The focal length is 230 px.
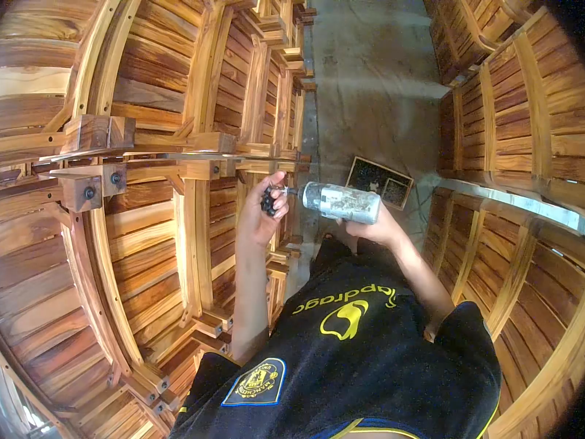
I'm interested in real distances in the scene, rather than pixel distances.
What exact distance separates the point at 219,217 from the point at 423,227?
1125mm

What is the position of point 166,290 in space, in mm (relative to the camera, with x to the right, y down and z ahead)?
(-338, 193, 513)

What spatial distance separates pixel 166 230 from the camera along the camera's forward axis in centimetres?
50.0

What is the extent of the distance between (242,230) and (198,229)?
9.55 inches

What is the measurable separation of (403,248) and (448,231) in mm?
756

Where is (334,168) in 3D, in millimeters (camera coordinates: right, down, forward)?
(243, -293, 1249)

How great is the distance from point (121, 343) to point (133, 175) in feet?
1.213

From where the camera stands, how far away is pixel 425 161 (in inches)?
41.64

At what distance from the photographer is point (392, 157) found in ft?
3.695

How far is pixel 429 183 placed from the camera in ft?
3.565

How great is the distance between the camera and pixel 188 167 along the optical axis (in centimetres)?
47.4

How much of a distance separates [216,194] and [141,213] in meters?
0.297

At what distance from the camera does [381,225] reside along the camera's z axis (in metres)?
0.340

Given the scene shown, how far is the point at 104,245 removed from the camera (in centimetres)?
28.3

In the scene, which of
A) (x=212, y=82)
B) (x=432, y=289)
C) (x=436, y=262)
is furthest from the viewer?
(x=436, y=262)

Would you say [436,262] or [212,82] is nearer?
[212,82]

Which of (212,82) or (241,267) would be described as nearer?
(241,267)

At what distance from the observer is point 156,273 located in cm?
47.2

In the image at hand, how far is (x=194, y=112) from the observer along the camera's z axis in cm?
44.9

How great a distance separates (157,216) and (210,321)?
0.346 metres

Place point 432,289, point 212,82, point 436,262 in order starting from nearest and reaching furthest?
point 432,289 < point 212,82 < point 436,262

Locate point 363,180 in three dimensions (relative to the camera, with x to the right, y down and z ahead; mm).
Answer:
(403, -220, 1213)
